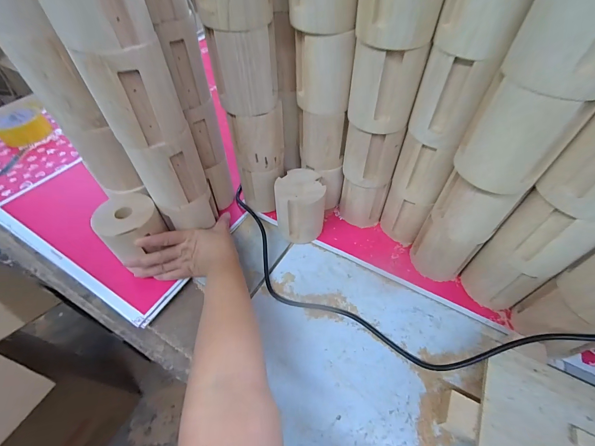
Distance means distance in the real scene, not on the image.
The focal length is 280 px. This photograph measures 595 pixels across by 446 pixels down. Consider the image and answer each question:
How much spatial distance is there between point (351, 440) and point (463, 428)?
0.396 feet

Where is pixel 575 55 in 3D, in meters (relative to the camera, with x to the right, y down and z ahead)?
(0.188, -0.113, 0.183)

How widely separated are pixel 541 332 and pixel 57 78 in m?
0.639

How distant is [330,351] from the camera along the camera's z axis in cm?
37.6

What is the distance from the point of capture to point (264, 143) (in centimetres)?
40.6

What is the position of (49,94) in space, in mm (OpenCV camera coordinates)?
(-275, -143, 319)

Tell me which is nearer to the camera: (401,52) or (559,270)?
(401,52)

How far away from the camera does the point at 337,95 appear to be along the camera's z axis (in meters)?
0.359

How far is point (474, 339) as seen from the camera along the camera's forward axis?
0.380 meters

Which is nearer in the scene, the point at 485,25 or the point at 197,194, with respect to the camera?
the point at 485,25

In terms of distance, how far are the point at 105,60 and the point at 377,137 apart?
300 millimetres

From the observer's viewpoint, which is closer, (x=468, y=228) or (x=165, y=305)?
(x=468, y=228)

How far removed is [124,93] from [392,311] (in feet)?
1.385

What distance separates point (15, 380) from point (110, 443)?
20.41 inches

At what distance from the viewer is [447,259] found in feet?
1.286

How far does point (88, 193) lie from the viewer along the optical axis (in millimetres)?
601

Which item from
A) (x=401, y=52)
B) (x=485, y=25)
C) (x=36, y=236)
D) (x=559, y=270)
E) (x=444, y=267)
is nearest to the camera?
(x=485, y=25)

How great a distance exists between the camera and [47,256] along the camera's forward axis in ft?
1.571

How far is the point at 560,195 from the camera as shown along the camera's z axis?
26.0 cm

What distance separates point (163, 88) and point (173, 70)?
5.6 cm

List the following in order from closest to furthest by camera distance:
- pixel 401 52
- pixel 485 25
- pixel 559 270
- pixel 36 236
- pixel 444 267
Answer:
pixel 485 25 < pixel 401 52 < pixel 559 270 < pixel 444 267 < pixel 36 236

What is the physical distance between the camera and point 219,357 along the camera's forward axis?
0.271 meters

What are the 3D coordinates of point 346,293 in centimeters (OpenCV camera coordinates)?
(7.5, 10.7, 42.8)
